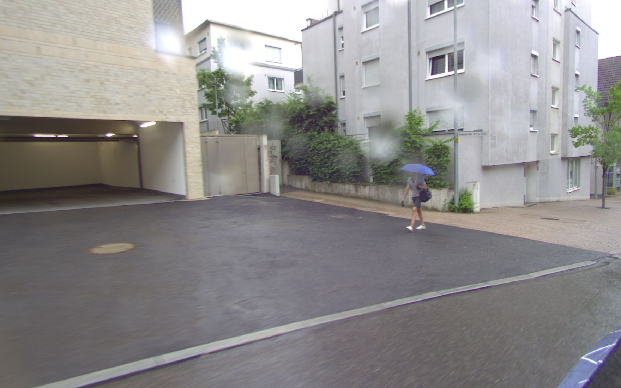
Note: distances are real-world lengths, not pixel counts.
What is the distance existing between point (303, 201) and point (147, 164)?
6949mm

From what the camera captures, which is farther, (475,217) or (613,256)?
(475,217)

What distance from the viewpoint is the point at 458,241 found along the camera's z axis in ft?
26.7

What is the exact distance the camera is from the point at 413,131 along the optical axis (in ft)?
47.5

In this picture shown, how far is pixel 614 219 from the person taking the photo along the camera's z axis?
1313 centimetres

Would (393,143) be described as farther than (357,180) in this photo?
No

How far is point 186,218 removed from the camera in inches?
355

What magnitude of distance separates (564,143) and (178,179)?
2325cm

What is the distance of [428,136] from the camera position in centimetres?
1434

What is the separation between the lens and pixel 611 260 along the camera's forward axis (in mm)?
7069

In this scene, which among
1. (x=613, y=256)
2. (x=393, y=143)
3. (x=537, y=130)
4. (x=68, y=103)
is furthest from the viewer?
(x=537, y=130)

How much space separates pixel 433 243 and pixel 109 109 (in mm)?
9723

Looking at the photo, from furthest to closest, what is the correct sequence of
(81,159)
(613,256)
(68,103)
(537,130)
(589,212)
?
(81,159) > (537,130) > (589,212) > (68,103) > (613,256)

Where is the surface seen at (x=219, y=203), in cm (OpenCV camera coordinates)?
(-296, 29, 1142)

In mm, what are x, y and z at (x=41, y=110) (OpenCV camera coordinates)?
(-7146, -2144, 9285)

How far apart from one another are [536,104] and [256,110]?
15559mm

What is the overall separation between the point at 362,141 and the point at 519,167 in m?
7.98

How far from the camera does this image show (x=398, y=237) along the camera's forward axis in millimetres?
8351

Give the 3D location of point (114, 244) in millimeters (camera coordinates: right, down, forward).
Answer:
(-3595, 884, 6470)

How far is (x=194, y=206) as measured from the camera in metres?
10.6

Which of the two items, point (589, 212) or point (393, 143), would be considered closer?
point (393, 143)

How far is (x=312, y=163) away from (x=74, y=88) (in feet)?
35.8

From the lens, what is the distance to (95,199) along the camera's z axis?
12805mm
